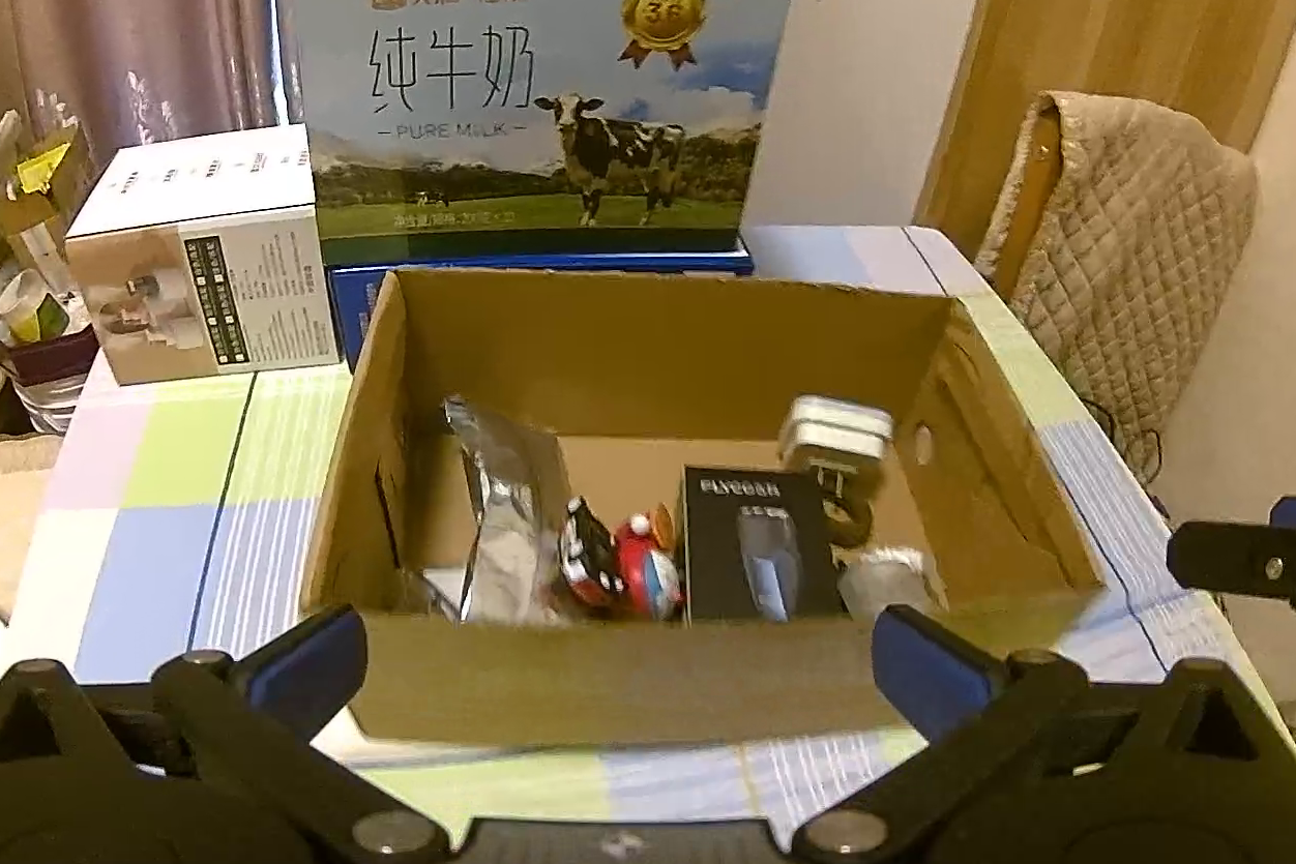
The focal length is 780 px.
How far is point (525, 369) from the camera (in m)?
0.455
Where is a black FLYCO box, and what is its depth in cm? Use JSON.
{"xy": [755, 527], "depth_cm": 40.4}
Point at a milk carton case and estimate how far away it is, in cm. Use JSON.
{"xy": [530, 64], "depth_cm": 39.1}
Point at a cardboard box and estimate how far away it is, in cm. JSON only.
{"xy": [190, 242], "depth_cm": 42.8}
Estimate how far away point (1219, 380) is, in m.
0.833
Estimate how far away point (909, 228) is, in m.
0.750
